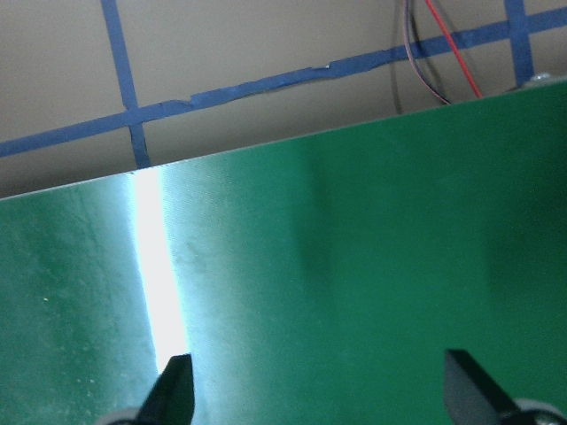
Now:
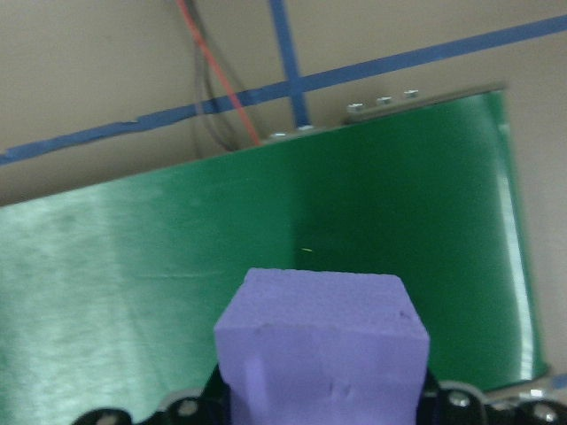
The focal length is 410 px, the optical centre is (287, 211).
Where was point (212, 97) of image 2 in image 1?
[417, 40]
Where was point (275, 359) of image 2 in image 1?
out of view
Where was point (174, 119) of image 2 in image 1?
[372, 64]
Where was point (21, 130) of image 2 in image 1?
[207, 76]
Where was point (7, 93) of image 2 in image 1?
[194, 36]
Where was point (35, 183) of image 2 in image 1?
[218, 133]
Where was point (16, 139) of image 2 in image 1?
[201, 85]
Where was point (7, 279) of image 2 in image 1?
[222, 227]
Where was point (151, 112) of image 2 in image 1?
[346, 57]
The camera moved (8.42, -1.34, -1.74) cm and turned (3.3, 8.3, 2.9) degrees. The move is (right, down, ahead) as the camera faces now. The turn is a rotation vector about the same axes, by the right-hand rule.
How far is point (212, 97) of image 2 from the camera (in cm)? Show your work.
In image 1: (417, 40)
Lens distortion: small
Corrected for the turn = (417, 40) rotated by (-3.3, -8.3, -2.9) degrees = (344, 68)
Parallax in x = 344 - 212 = 132 px
Pixels from centre = 344 - 287 = 57 px
Depth = (focal length * move right - pixels from centre * move ahead) / parallax = (410 * 8.42 - 57 * (-1.74)) / 132 = (3452.2 - (-99.18)) / 132 = 3551.38 / 132 = 26.9 cm
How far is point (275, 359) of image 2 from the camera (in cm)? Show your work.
In image 1: out of view, so can't triangulate
Depth ≈ 12.8 cm
